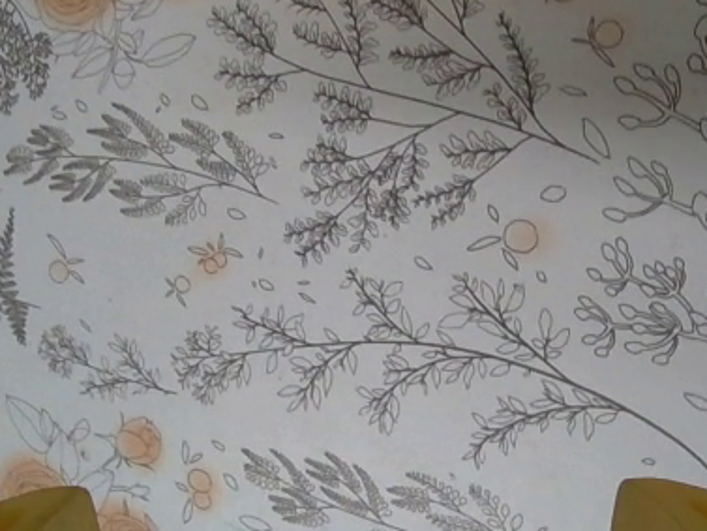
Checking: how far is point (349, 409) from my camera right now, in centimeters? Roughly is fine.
22 cm.
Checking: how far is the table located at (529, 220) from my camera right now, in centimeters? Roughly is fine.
19 cm.
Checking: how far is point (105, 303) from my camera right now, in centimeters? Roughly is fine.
25 cm.
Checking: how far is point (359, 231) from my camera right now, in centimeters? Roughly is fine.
21 cm.
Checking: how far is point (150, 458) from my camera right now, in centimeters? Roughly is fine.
25 cm.
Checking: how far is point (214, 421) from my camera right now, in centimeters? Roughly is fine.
24 cm.
